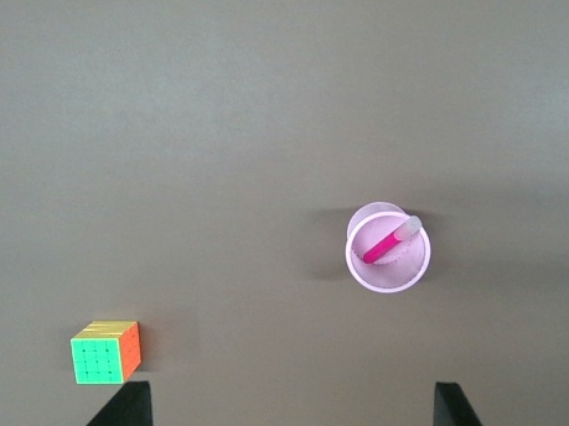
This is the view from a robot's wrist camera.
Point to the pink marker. [388, 245]
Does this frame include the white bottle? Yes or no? no
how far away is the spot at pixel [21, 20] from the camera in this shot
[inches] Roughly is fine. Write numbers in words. twenty-four inches
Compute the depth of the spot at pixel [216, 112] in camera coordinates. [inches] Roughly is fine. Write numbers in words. twenty-four inches
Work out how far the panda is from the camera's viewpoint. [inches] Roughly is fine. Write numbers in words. not found
